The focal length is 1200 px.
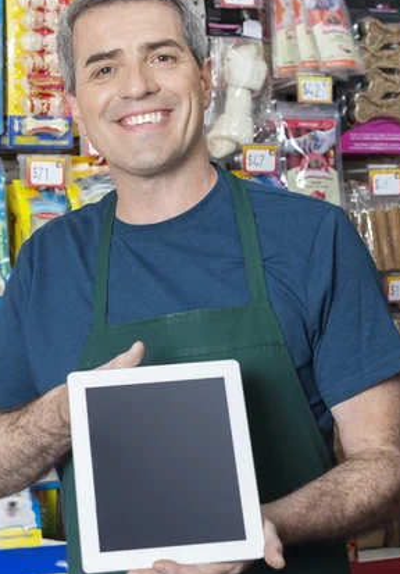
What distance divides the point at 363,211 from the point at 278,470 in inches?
66.5

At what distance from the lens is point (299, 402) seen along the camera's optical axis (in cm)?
174

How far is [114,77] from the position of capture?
6.05ft

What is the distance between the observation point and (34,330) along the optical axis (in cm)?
184

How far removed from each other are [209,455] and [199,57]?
2.36ft

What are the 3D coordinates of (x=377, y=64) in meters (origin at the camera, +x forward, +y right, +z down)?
(3.38, 0.50, -0.63)

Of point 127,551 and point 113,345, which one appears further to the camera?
point 113,345

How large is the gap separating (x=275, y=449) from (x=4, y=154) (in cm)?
170

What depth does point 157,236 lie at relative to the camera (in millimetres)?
1838

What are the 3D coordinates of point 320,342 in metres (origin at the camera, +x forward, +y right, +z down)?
(1.72, 0.17, 0.08)

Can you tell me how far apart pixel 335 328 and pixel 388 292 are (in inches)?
65.9

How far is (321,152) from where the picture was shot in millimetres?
3260

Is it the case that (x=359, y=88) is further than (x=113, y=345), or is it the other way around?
(x=359, y=88)

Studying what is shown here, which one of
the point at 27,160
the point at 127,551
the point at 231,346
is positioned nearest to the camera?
the point at 127,551

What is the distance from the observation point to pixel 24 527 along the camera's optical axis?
2714 millimetres

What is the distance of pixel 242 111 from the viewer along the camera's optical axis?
3.13m

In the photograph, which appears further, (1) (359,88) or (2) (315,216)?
(1) (359,88)

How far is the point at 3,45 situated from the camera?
2964 mm

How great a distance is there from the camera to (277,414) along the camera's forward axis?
174cm

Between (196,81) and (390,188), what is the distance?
1.59 meters

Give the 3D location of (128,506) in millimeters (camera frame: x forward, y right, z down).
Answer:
(1431, -85, 261)

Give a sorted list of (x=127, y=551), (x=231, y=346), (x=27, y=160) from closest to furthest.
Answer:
(x=127, y=551), (x=231, y=346), (x=27, y=160)

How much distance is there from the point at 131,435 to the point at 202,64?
0.71 m
